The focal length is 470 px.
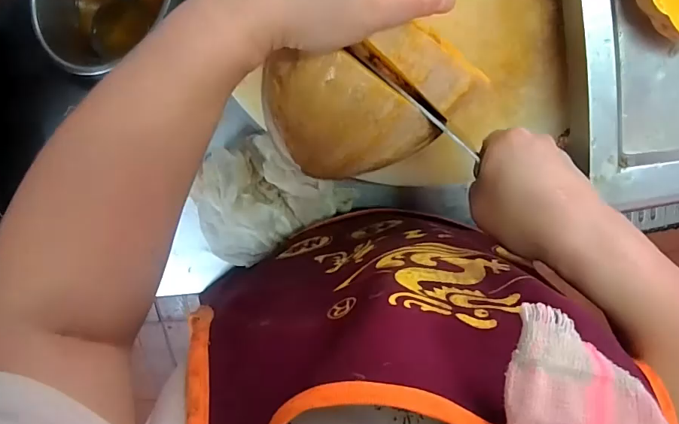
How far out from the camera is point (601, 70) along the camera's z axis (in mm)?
320

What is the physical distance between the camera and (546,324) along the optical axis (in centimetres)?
13.7

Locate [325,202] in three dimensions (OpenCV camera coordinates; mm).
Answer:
(-15, -9, 467)

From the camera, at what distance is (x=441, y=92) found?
266mm

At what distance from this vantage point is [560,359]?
0.13 meters

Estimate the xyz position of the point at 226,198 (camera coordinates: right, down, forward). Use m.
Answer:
(-0.111, -0.012, 0.446)

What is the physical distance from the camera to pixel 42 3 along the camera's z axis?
0.37m

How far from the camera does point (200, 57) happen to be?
0.20 meters

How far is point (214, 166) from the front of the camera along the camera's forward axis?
0.45m

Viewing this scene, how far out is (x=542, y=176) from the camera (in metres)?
0.24

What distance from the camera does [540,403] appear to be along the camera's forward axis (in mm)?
129
